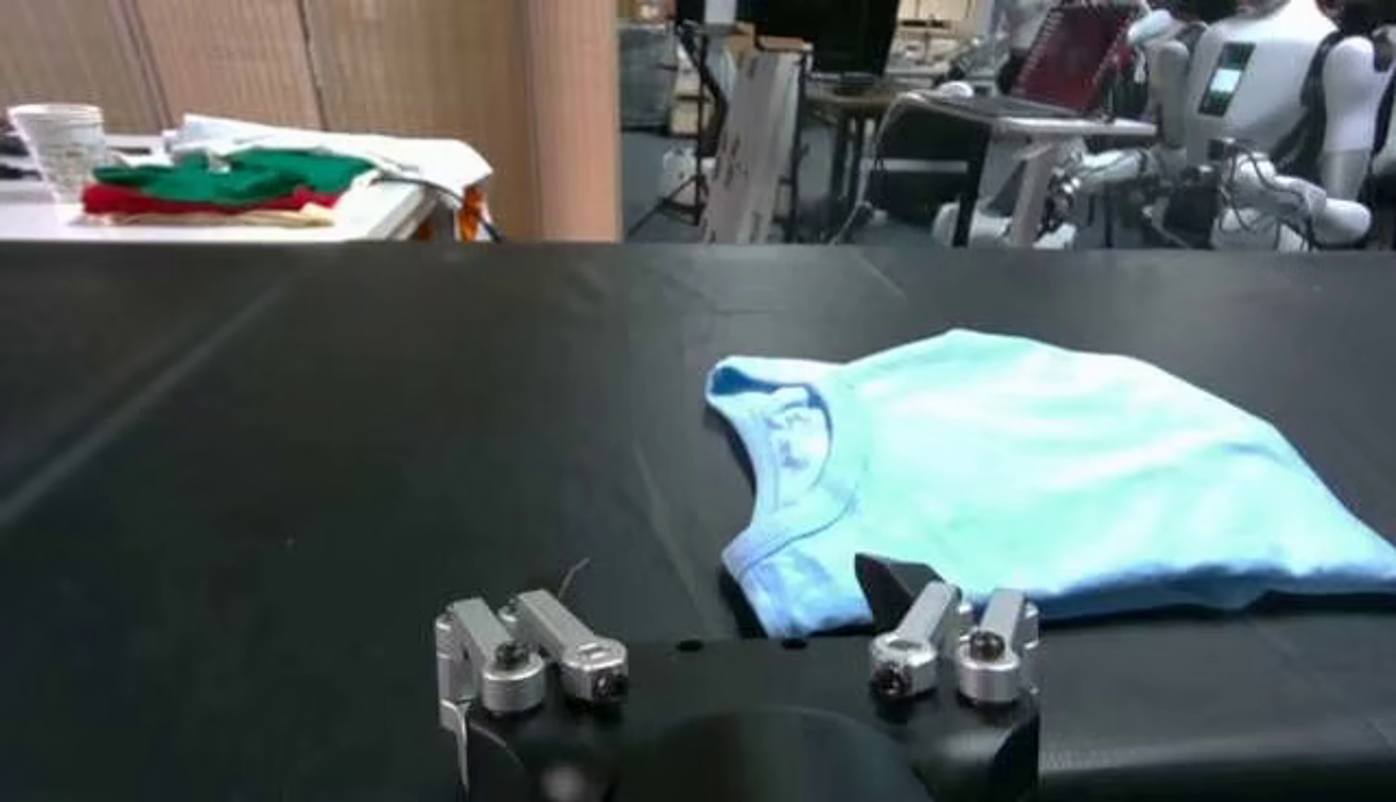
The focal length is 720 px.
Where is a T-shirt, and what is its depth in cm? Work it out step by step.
Location: (1048, 471)
Edges: (753, 491), (1301, 456)
Apparent span = sqrt((1301 - 753)**2 + (491 - 456)**2) = 549 px
Actual span ~ 27.5 cm
Depth = focal length * actual span / apparent span = 720 * 27.5 / 549 = 36.1 cm
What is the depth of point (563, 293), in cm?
58.7
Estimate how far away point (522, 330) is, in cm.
52.5
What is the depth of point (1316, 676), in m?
0.267
